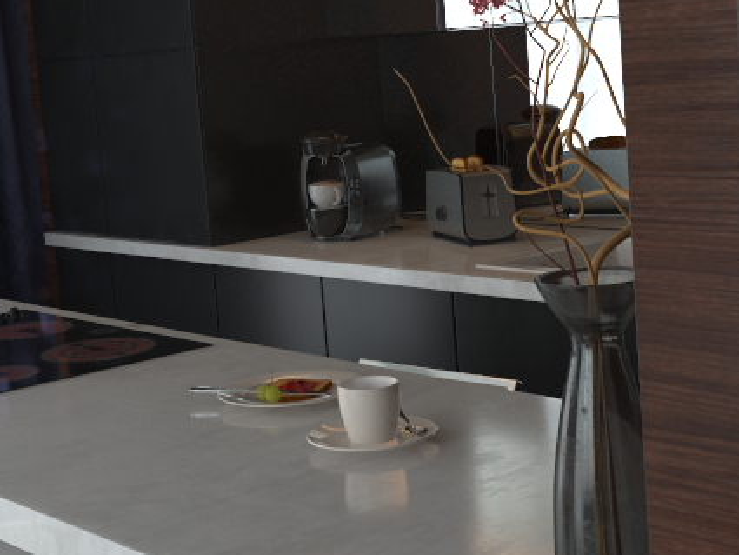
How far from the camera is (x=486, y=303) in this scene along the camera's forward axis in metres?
3.52

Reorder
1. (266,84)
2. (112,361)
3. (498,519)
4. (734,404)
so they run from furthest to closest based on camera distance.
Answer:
(266,84), (112,361), (498,519), (734,404)

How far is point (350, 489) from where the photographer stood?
6.34ft

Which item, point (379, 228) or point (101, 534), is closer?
point (101, 534)

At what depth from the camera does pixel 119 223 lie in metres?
4.73

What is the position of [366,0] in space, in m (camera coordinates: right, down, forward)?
(-0.01, -0.80, 4.41)

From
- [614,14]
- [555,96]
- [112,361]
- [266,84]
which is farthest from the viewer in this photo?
[266,84]

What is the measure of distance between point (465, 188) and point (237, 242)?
80cm

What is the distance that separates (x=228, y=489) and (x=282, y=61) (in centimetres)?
265

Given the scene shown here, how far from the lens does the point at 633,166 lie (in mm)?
1146

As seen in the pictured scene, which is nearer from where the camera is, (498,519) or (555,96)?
(498,519)

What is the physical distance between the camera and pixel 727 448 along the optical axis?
44.2 inches

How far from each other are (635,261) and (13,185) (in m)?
4.10

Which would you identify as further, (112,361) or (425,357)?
(425,357)

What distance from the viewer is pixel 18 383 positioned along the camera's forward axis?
8.85 feet

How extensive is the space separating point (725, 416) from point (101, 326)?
224cm

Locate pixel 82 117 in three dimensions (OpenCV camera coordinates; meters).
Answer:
(-0.90, -0.50, 4.80)

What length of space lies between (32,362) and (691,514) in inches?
75.7

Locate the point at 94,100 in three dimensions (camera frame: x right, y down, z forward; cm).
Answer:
(-85, -55, 473)

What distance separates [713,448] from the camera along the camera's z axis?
1.13 m

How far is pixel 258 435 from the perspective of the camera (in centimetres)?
223

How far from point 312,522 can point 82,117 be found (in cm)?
320

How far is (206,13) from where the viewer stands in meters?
4.28
